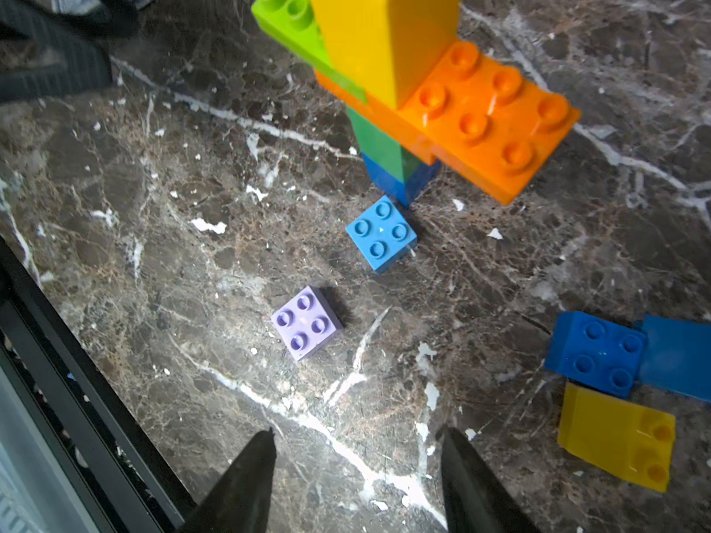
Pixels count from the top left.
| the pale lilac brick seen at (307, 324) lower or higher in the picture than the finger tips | higher |
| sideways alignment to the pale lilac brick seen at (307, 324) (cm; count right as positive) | -2.8 |
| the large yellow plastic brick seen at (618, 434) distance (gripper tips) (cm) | 13.0 |
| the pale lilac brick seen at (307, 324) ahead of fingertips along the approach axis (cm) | 8.7 |
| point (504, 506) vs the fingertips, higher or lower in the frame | lower |
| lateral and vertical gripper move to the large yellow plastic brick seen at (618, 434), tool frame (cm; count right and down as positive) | 12.1, 3.4 |
